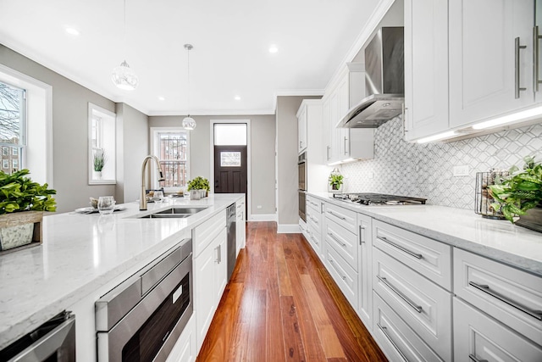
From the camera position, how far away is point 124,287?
0.61m

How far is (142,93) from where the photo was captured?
4.91 m

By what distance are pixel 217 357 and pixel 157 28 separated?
3540mm

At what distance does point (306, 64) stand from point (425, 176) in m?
2.72

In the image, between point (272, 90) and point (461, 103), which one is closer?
point (461, 103)

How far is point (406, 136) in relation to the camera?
1.64 meters

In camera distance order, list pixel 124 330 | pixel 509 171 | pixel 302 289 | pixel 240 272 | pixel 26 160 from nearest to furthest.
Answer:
1. pixel 124 330
2. pixel 509 171
3. pixel 302 289
4. pixel 240 272
5. pixel 26 160

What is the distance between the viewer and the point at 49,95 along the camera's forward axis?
353cm

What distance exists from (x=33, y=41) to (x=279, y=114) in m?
3.88

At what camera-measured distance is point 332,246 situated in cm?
234

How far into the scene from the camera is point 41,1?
234 centimetres

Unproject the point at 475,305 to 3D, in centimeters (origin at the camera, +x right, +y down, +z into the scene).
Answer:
(70, 43, 75)

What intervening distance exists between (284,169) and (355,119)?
2.49 m

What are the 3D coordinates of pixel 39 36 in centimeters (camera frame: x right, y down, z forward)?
(-307, -192, 288)

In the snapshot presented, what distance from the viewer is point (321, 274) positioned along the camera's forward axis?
2576mm

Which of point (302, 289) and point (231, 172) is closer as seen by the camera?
point (302, 289)

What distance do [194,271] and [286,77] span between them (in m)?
3.88

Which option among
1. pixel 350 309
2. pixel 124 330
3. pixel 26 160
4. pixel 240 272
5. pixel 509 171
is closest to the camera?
pixel 124 330

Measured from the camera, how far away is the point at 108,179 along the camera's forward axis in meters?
5.02

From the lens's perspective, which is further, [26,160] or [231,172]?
[231,172]

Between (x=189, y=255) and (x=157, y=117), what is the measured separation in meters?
6.31

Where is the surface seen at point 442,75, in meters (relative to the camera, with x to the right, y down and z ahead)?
(0.99, -0.60, 1.25)

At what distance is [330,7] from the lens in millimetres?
2426
